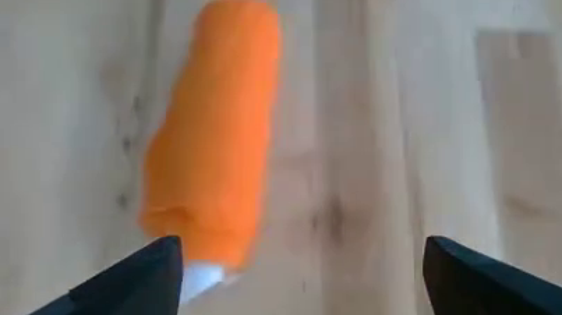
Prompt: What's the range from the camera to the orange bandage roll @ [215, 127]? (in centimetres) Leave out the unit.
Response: 17.6

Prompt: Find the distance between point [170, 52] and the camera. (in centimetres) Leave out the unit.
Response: 23.0

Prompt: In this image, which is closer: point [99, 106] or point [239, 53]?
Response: point [239, 53]

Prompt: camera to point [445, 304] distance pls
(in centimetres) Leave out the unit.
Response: 9.5

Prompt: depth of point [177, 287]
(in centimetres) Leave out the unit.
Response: 10.1

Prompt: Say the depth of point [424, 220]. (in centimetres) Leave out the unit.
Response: 21.6

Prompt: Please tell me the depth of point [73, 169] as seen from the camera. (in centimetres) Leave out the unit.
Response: 20.7

